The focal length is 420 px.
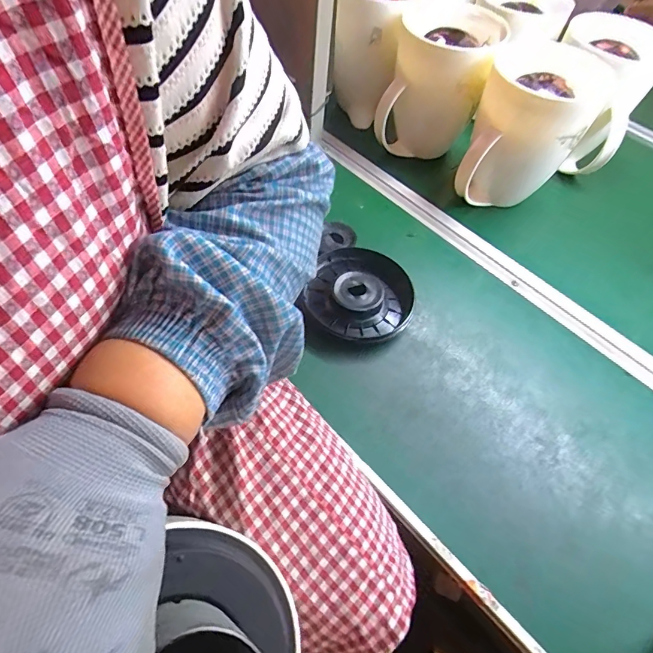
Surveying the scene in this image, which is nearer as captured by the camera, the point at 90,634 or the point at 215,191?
the point at 90,634

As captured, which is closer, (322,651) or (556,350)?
(322,651)

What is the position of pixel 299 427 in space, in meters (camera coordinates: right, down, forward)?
(-0.023, 0.085, 0.357)

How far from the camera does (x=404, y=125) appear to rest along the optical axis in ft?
2.120

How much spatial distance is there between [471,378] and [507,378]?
1.60 inches

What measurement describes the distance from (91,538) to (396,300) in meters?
0.428

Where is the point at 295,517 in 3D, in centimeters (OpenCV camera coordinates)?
(-2.3, 14.0, 31.0)

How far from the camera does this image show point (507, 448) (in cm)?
44.7

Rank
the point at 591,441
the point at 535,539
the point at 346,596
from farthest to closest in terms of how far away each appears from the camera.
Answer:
1. the point at 591,441
2. the point at 535,539
3. the point at 346,596

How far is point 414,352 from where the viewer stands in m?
0.501

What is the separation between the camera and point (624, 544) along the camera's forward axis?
0.403 m

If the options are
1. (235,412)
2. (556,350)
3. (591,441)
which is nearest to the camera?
(235,412)

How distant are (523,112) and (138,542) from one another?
556mm

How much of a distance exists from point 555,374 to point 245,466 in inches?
14.62

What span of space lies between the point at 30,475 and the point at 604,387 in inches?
21.58

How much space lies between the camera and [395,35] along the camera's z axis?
1.887 feet

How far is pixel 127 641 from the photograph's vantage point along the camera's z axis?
0.152 metres

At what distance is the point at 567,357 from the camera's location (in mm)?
504

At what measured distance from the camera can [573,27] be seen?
0.607 meters

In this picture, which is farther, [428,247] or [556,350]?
[428,247]

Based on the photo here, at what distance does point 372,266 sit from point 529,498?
311mm

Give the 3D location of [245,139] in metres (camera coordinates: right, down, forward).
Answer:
(-0.044, -0.102, 0.230)

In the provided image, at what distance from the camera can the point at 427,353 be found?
0.500m
